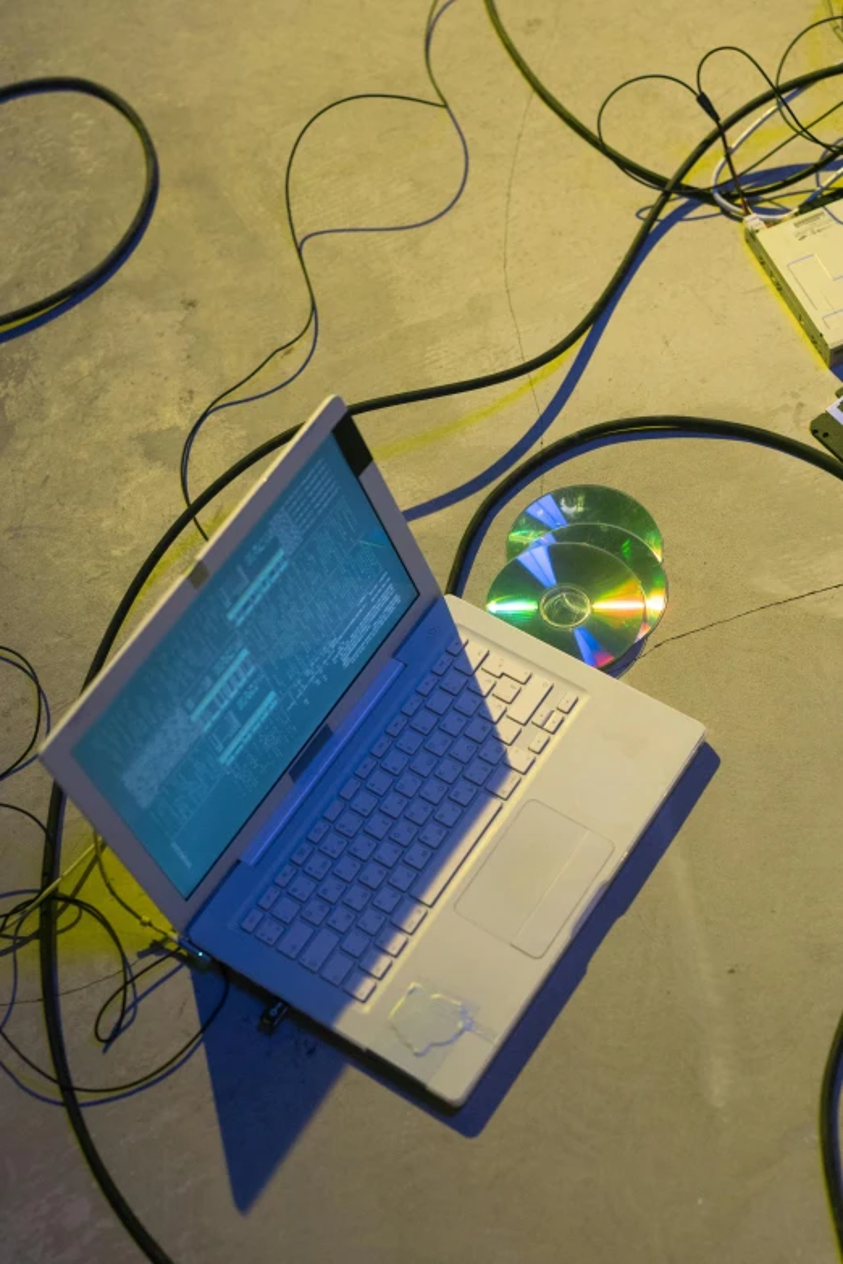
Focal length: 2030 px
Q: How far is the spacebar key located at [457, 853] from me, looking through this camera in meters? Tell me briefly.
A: Approximately 1.35 metres.
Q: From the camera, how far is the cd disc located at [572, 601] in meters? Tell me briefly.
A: Its depth is about 1.46 metres.
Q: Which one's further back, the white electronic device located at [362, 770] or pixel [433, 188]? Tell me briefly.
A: Pixel [433, 188] is the farther one.
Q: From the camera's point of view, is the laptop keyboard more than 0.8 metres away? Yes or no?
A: yes
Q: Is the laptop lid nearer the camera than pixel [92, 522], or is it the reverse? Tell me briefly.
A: I'd say the laptop lid.
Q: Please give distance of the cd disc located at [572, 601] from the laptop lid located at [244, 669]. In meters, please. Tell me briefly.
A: The distance is about 0.31 metres.
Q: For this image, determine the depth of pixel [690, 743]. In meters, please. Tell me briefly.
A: About 1.37 metres.
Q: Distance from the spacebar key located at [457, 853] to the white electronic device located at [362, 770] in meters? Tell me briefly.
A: Roughly 0.09 metres in a straight line.
